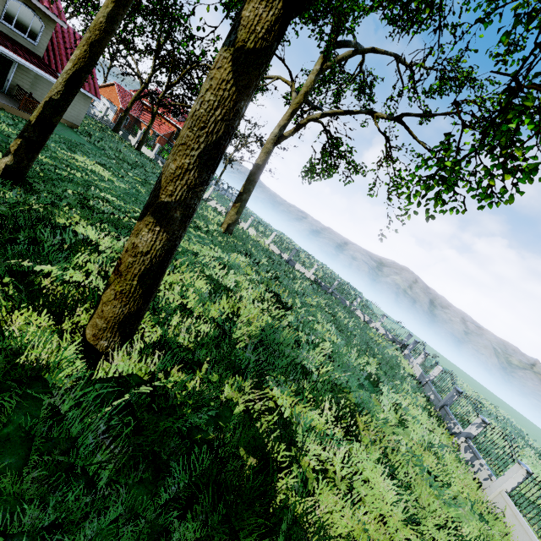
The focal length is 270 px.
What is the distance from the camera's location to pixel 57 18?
1734 cm

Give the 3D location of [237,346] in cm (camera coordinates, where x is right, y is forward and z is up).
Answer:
(-116, 943, -264)

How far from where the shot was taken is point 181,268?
36.1ft

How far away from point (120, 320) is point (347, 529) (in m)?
6.56

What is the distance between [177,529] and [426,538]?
6.96 metres

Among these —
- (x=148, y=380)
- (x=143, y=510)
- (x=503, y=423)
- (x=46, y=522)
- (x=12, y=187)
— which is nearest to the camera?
(x=46, y=522)

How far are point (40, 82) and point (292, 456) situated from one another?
28.6m

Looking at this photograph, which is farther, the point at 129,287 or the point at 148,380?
the point at 148,380

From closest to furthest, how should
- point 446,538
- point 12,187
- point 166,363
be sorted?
point 166,363 < point 446,538 < point 12,187

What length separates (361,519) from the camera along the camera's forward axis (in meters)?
5.91

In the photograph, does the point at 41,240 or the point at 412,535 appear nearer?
the point at 412,535

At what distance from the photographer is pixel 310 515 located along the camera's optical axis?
5625 millimetres

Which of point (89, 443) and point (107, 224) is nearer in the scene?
point (89, 443)

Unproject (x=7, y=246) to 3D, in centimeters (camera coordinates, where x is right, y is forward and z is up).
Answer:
(-647, 664, 59)

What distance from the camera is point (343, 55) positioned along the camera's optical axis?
72.1 feet

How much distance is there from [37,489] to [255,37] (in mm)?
6915

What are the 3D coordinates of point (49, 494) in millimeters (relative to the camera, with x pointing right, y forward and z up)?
(-2961, 3623, -3006)

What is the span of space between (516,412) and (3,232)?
76.1m

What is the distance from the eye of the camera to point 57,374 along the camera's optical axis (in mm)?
4789

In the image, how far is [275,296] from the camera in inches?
670

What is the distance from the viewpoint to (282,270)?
25391mm

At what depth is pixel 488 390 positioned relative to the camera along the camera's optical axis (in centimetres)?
5497

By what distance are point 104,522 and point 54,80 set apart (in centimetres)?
2322
